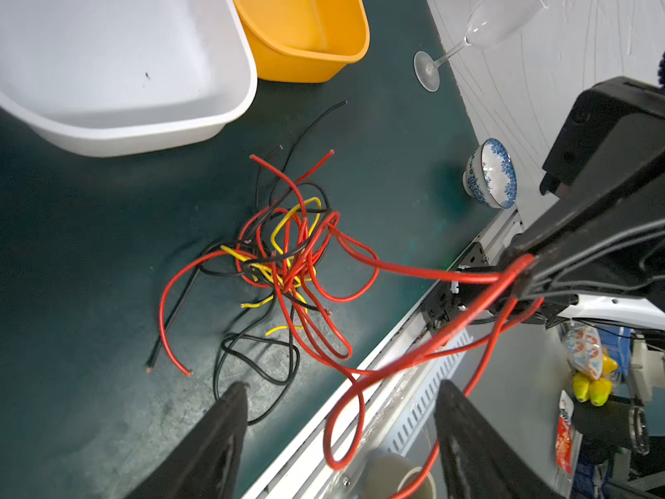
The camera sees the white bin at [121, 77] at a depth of 0.230 m.
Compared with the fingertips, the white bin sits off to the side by 0.177 m left.
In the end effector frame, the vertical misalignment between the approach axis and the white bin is 0.096 m up.
